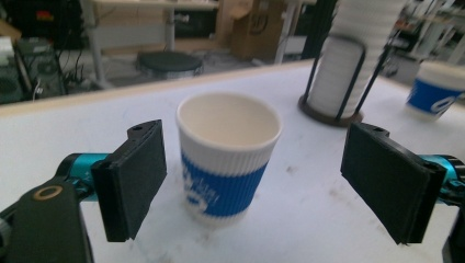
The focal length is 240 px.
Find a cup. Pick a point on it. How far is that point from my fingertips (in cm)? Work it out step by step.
Where the fingertips would meet: pixel (252, 147), depth: about 11.4 cm
Cup: pixel (228, 157), depth: about 15.0 cm
Forward = object depth - fingertip depth = 15.0 - 11.4 = 3.6 cm
Right of the fingertips: about -1.2 cm
Down from the fingertips: about 0.9 cm
Straight-line distance = sqrt(forward^2 + right^2 + down^2) = sqrt(3.6^2 + (-1.2)^2 + 0.9^2) = 3.9 cm
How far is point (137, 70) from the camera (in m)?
2.054
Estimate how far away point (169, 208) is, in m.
0.207
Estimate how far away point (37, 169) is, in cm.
22.4
